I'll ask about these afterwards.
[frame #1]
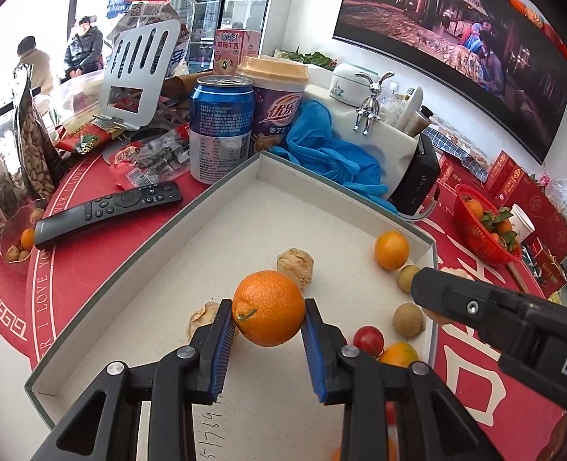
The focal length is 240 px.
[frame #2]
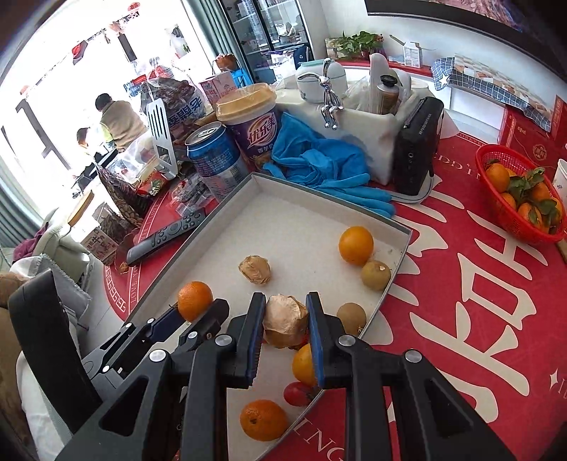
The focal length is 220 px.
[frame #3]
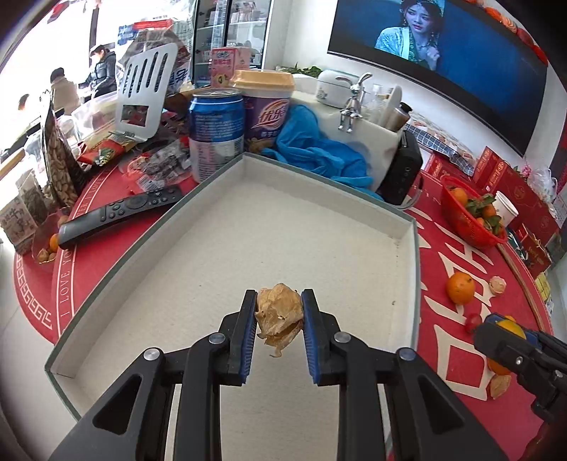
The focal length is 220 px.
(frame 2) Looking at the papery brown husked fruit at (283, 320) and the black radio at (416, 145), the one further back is the black radio.
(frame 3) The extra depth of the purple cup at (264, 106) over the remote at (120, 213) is 0.035 metres.
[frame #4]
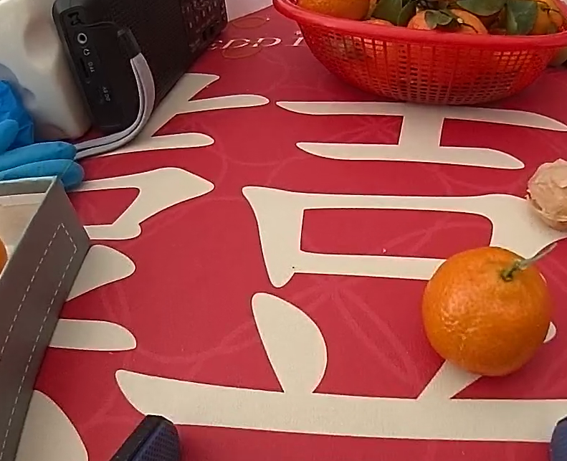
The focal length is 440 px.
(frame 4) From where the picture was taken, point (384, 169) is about 0.178 metres away.
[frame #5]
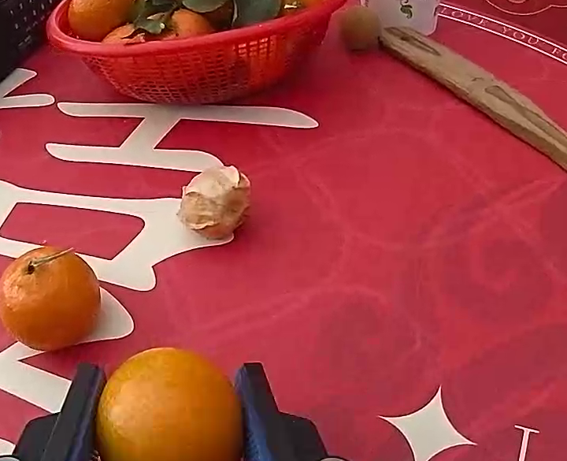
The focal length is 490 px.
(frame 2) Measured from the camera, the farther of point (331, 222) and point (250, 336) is point (331, 222).
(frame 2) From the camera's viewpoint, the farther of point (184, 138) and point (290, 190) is point (184, 138).
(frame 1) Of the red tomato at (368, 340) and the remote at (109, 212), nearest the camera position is the red tomato.
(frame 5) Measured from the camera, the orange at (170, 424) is 0.089 metres away.
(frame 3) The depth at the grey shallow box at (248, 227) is 0.204 metres.
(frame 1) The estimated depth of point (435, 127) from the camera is 1.179 metres.
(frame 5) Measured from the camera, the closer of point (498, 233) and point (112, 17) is point (498, 233).
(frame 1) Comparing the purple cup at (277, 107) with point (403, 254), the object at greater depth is the purple cup at (277, 107).
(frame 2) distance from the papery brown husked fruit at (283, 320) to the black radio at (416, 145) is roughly 0.202 metres
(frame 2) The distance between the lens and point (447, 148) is 0.266 metres.
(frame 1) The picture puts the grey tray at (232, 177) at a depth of 0.211 metres.
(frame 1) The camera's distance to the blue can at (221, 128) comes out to 0.199 metres.
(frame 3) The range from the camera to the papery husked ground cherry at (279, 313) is 0.097 metres.
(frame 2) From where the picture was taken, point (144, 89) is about 0.268 metres away.
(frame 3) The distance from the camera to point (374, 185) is 0.269 metres.
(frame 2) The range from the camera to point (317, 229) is 0.238 metres.
